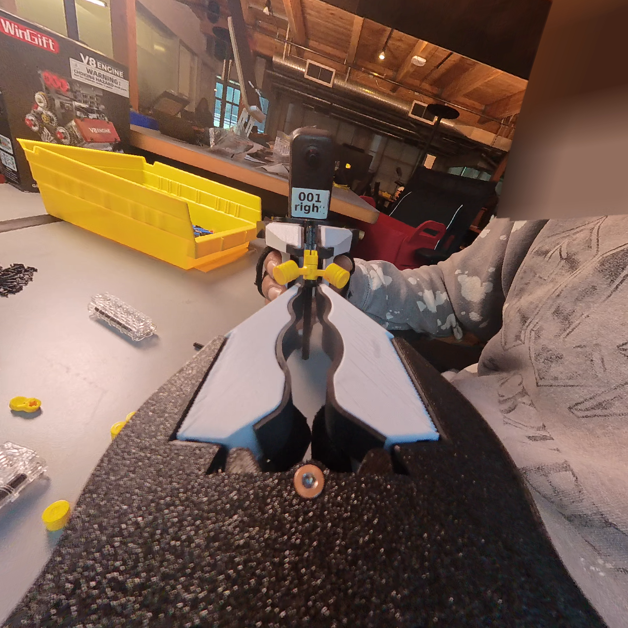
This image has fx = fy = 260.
Input: how far point <404, 226> from the printed box at <61, 95>
No need to be exact. Tell me briefly.
Output: Roughly 116 cm.
Input: What's the depth to the grey table at <85, 357>? No need to be exact. Tell me briefly.
Output: About 22 cm.
Input: From where the camera is, is the printed box at <61, 95> the more distant one compared to the thin black axle at <305, 333>? Reply YES or NO.
Output: YES
Input: How far apart are point <183, 163> and the grey table at <85, 357> in real space, point to point? No need to be exact. Tell me briefly.
Output: ~61 cm
Input: the camera and point <369, 7> less than 220 cm apart? Reply YES or NO.
Output: NO
Input: From this vantage point, how far off is point <79, 26>? No need to be exact. Tell me briefly.
Output: Depth: 324 cm.
Input: Work out how far point <404, 226> is from the camera's viewpoint. No need to be exact. Tell me briefly.
Output: That's 123 cm.
Input: How much distance lies between point <79, 26> and the thin black axle at <305, 333>, point to point? No need to be exact. Tell me briefly.
Output: I'd say 551 cm.
